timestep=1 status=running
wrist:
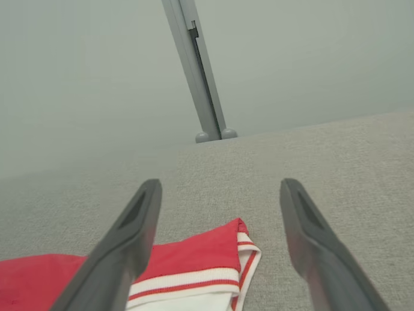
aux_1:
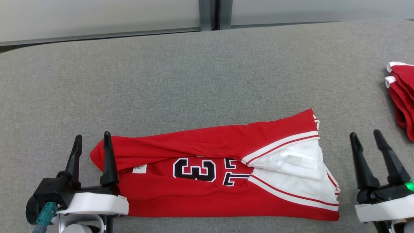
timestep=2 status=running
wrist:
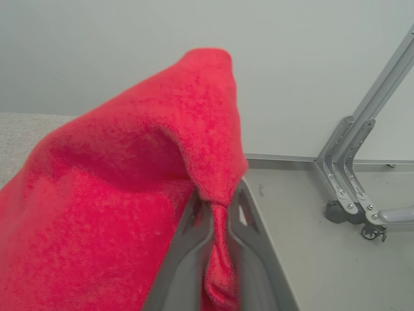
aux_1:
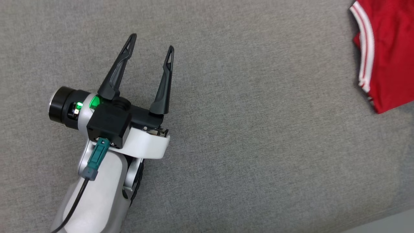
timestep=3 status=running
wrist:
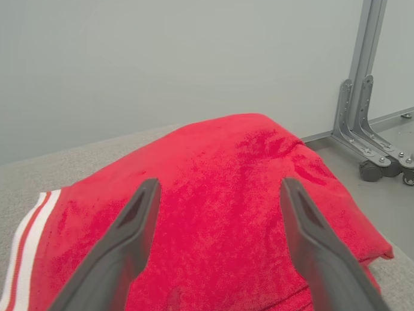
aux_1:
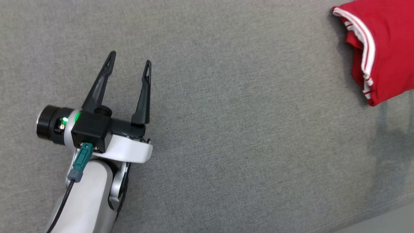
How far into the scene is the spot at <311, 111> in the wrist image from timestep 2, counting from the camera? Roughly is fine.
75cm

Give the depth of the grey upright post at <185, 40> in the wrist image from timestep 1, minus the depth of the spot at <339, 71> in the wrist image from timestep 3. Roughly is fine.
-12cm

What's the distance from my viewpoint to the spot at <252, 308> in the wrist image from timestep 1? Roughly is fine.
19cm

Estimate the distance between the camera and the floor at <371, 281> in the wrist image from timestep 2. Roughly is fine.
70cm

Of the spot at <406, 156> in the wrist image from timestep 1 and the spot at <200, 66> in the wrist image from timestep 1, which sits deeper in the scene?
the spot at <200, 66> in the wrist image from timestep 1

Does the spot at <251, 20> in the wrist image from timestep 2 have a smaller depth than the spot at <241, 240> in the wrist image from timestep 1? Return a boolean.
false

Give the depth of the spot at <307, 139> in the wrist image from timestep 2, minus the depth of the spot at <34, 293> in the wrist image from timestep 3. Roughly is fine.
68cm

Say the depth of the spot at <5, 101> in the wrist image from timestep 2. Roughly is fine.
60cm

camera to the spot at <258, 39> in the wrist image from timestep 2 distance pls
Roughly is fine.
60cm

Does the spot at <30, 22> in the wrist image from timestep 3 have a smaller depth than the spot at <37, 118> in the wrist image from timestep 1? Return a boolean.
true

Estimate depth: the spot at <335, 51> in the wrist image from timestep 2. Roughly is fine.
64cm

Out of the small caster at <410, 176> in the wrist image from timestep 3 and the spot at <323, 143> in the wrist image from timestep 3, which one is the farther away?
the spot at <323, 143> in the wrist image from timestep 3

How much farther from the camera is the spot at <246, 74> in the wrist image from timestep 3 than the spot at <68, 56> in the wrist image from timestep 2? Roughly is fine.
16cm

